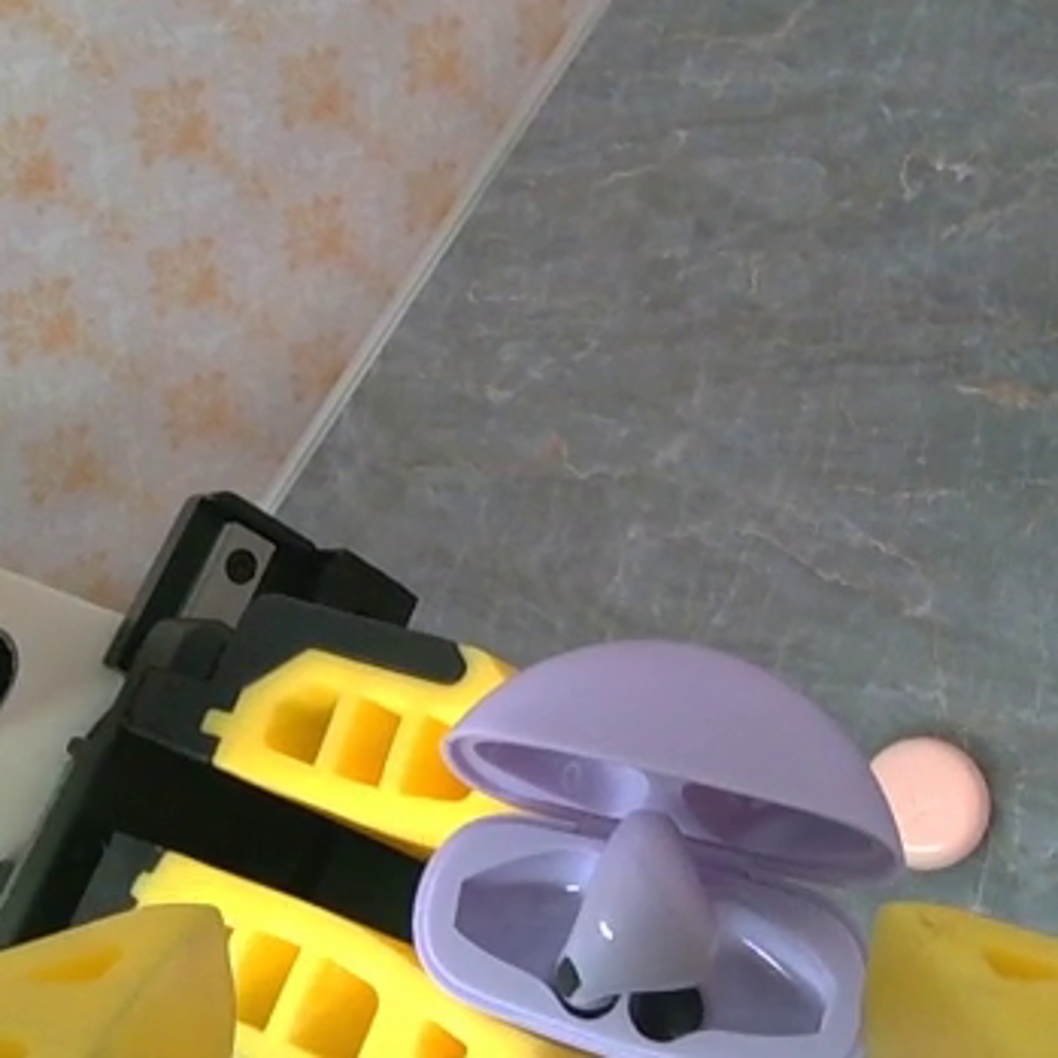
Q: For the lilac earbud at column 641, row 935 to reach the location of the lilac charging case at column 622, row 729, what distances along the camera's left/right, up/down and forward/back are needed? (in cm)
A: 0.2 cm left, then 2.3 cm up, then 0.3 cm back
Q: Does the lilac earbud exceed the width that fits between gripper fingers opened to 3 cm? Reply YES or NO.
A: NO
